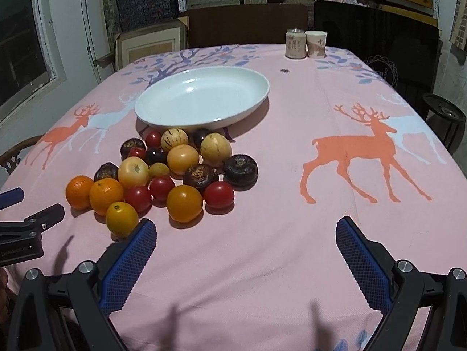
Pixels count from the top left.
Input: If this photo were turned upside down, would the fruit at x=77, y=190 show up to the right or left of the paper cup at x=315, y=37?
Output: Right
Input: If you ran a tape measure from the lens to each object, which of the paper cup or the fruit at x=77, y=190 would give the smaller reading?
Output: The fruit
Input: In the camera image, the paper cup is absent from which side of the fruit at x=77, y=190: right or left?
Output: Left
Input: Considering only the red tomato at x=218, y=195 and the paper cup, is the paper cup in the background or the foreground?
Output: The background
